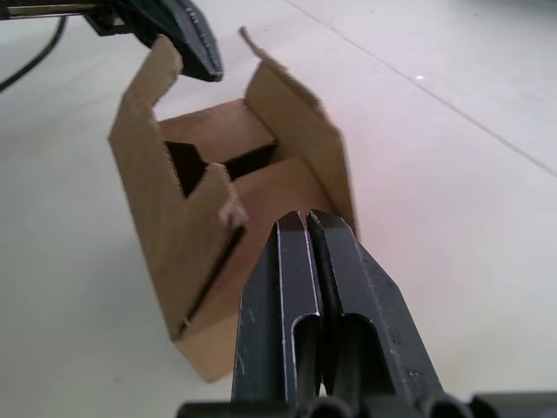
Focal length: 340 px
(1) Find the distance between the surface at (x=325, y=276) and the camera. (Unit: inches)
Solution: 3 in
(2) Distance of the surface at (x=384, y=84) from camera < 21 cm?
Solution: No
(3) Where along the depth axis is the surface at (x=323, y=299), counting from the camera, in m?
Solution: 0.06 m
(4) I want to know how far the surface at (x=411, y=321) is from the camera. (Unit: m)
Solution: 0.06 m
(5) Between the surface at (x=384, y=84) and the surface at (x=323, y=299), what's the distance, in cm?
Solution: 25 cm
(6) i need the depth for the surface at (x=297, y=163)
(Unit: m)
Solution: 0.13 m
